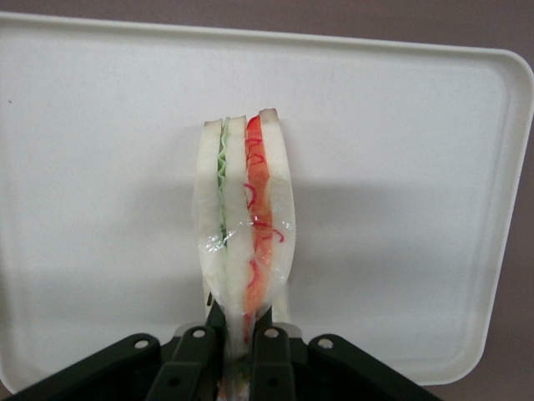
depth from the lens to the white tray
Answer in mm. 239 mm
